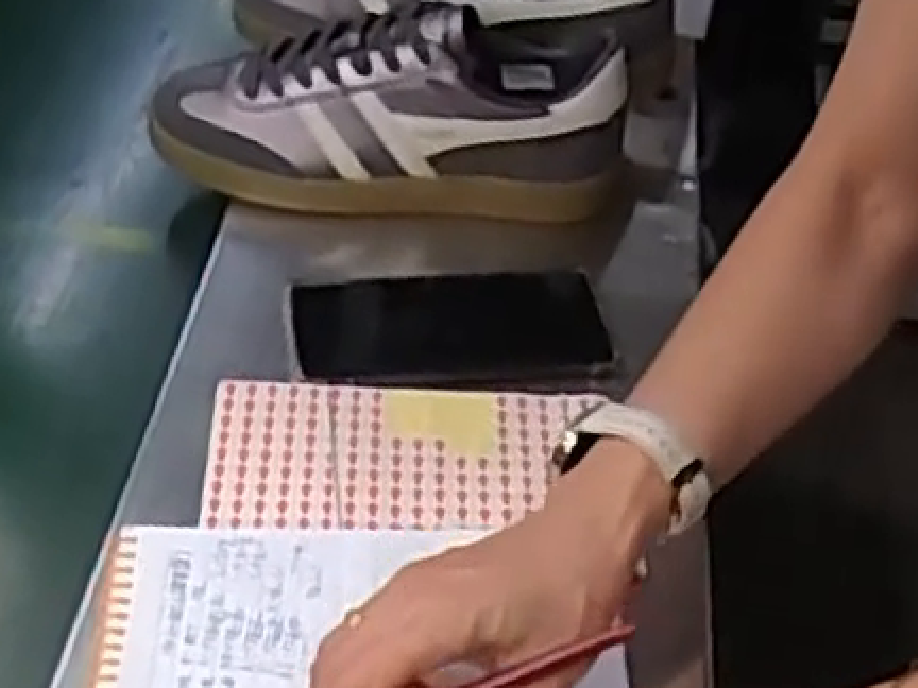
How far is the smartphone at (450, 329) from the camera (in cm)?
72.4
